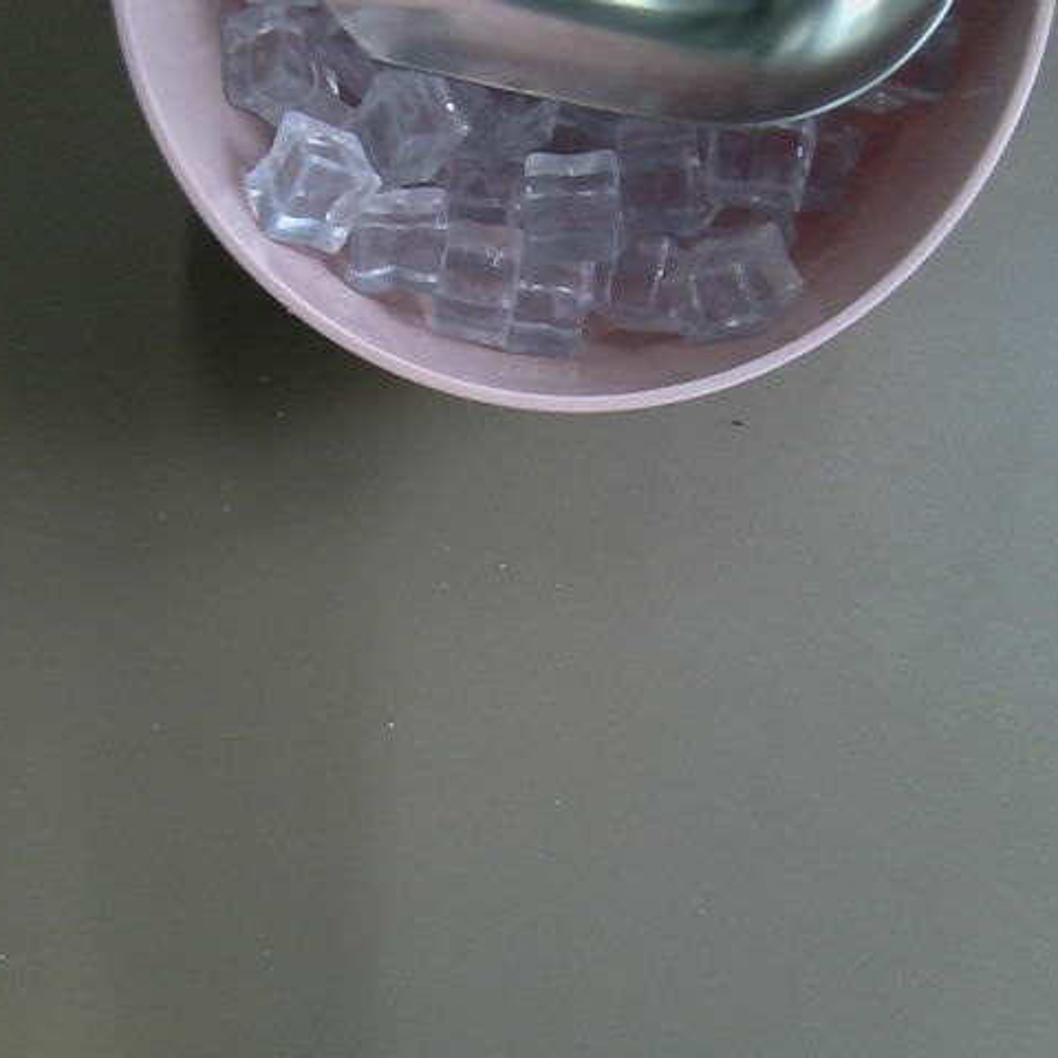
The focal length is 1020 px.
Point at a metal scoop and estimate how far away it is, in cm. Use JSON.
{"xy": [699, 60], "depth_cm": 21.8}
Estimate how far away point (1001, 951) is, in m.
0.33
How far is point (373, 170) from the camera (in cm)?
25.1
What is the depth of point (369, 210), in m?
0.26
